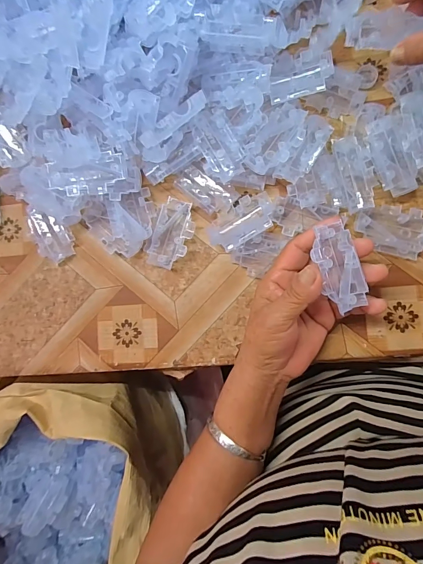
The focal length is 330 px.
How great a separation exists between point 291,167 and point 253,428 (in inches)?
8.97

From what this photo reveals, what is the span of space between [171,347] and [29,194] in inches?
8.42

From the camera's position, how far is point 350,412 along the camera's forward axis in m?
0.302

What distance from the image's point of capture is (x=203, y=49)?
0.285 meters

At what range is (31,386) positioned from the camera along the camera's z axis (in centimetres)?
44.5

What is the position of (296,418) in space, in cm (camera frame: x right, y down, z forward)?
(8.4, 13.0, 33.2)

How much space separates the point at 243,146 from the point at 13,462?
0.534 m

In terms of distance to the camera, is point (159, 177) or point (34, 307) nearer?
point (159, 177)

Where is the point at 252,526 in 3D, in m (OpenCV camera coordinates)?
(0.027, 0.146, 0.217)

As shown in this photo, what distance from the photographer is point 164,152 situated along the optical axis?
0.296 metres

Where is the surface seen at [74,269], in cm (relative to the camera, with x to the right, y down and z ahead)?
(-14.3, -1.7, 37.2)

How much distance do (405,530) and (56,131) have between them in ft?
1.322

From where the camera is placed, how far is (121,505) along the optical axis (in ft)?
1.334

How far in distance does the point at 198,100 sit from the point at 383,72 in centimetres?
18.3

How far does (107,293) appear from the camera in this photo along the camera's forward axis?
1.187 ft

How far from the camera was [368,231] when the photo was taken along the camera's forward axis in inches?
11.69

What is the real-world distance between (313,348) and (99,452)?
0.385 m

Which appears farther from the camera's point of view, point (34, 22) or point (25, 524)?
point (25, 524)

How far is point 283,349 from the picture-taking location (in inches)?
10.41

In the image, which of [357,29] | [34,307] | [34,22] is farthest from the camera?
[34,307]

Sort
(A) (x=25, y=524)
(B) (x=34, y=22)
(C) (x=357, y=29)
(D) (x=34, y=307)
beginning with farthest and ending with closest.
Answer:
(A) (x=25, y=524)
(D) (x=34, y=307)
(B) (x=34, y=22)
(C) (x=357, y=29)

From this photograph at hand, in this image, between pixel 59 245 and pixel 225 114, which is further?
pixel 59 245

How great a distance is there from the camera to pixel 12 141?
0.358 metres
